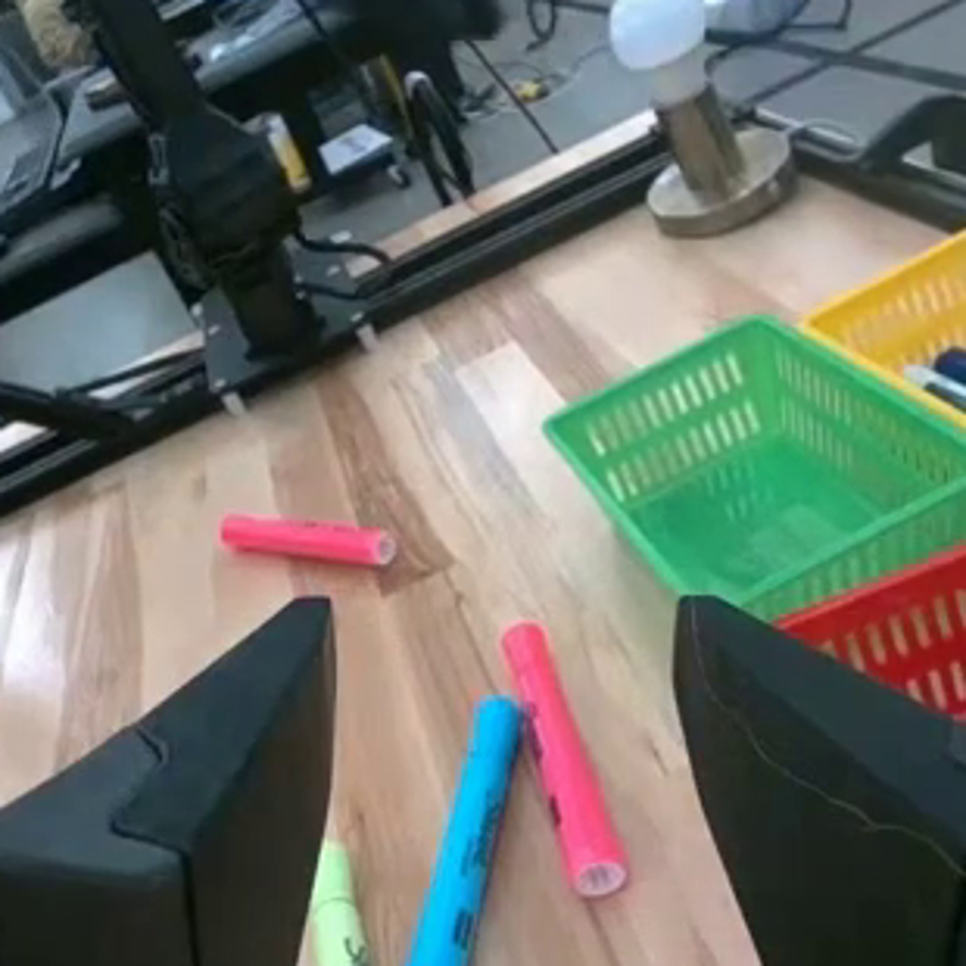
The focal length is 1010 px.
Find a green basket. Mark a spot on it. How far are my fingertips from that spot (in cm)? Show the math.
Where the fingertips would meet: at (507, 628), depth ≈ 10.9 cm
Green basket: at (774, 472), depth ≈ 44.8 cm
Forward = object depth - fingertip depth = 44.8 - 10.9 = 33.9 cm
Right of the fingertips ≈ 15.2 cm
Down from the fingertips ≈ -1.2 cm
Straight-line distance = √(forward² + right² + down²) = √(33.9² + 15.2² + (-1.2)²) = 37.2 cm
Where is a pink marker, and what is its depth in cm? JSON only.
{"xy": [587, 842], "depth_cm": 32.1}
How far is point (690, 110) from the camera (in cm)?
63.2
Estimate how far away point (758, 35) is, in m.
3.486
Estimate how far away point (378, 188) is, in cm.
352.1
